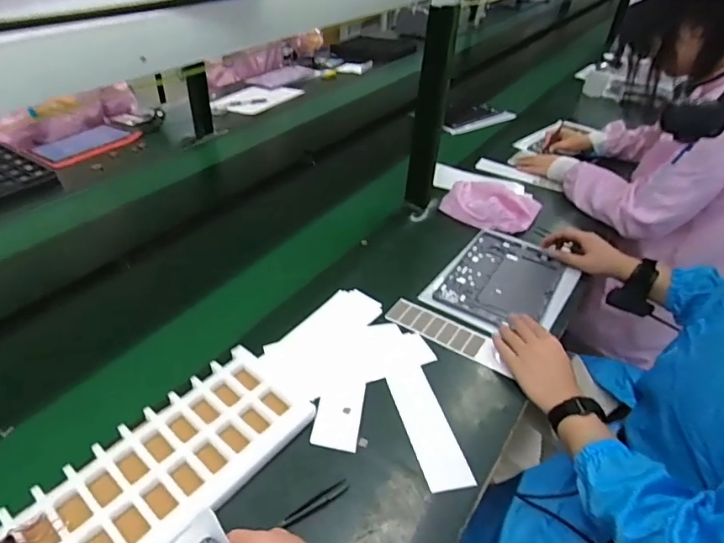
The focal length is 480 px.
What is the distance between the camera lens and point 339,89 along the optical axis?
161.2 centimetres

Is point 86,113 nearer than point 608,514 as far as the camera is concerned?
No

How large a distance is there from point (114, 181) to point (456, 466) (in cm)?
101.9

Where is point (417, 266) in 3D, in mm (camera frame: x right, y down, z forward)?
(99, -9, 907)

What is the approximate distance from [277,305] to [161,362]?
0.204 metres

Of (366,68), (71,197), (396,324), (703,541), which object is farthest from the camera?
(366,68)

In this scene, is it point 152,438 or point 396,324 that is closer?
point 152,438

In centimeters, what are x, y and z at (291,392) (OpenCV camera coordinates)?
(-9.7, 16.4, 64.8)

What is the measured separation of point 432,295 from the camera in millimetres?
843

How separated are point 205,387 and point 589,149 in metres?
1.115

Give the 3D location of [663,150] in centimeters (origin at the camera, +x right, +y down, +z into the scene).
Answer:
(55.7, -22.5, 96.3)

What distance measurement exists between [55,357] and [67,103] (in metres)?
1.006

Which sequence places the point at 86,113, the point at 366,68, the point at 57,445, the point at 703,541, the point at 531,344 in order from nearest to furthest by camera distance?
the point at 703,541
the point at 57,445
the point at 531,344
the point at 86,113
the point at 366,68

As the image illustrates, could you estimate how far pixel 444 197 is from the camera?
1.070 m

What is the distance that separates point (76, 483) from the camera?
50.6cm

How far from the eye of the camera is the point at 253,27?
528 millimetres

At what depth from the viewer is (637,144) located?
1172 mm

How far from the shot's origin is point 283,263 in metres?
0.868

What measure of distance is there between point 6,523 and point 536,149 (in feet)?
4.328

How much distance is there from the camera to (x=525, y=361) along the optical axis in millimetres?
696

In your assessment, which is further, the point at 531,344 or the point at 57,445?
the point at 531,344

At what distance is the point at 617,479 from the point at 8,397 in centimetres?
74.7

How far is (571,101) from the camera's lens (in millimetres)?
1499
